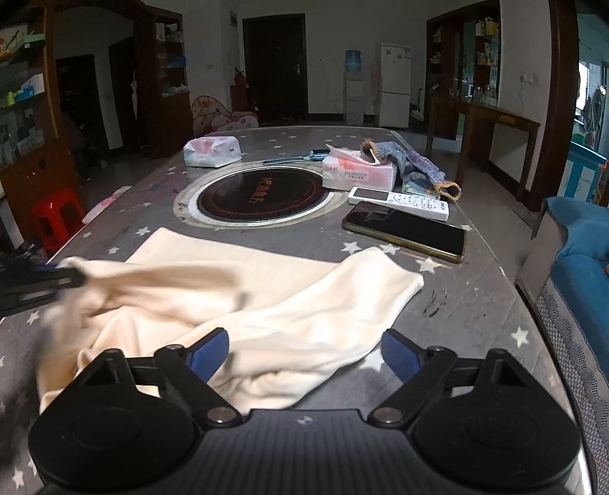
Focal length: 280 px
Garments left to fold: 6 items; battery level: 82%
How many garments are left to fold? 6 items
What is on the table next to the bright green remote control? The remote control is white, not bright green, and a dark phone lies next to it.
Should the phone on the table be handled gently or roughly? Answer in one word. Gently
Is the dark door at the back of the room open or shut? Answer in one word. Shut
How far from the camera would you say the garment @ column 267, row 305 is? Measured from the camera, the garment @ column 267, row 305 is 25.8 cm away.
Estimate depth: the spot at pixel column 289, row 230. The distance between the lens and the spot at pixel column 289, row 230 is 37.3 cm.
So how far away from us is the round inset hotplate @ column 259, row 196 in this picture? The distance from the camera to the round inset hotplate @ column 259, row 196 comes out to 47.1 cm.
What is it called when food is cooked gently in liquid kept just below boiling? Simmering
